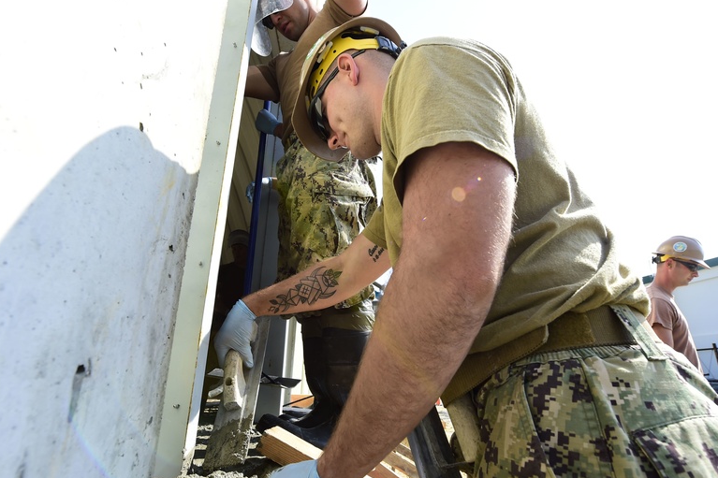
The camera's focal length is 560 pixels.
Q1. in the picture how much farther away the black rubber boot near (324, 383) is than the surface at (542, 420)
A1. About 81.6cm

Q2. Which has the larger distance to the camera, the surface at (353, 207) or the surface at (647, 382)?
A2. The surface at (353, 207)

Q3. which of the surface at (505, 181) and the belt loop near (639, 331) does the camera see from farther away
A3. The belt loop near (639, 331)

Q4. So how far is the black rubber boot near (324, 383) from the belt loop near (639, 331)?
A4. About 92.5cm

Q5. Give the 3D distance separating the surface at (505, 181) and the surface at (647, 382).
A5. About 31.9cm

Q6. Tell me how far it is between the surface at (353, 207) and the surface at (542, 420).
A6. About 88.2cm

